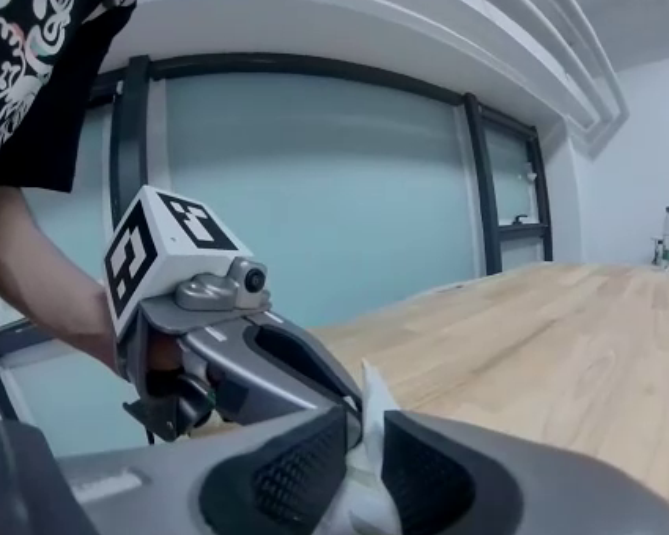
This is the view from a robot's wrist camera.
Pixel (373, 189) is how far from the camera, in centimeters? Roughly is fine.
I'd estimate 108cm.
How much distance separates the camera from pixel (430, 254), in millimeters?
It's 1210mm away.
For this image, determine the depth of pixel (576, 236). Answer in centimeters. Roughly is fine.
Pixel (576, 236) sits about 135cm away.
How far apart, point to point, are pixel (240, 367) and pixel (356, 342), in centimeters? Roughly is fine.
That's roughly 36cm.
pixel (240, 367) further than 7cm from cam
Yep
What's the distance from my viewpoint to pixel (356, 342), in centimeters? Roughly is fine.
Depth: 44cm.
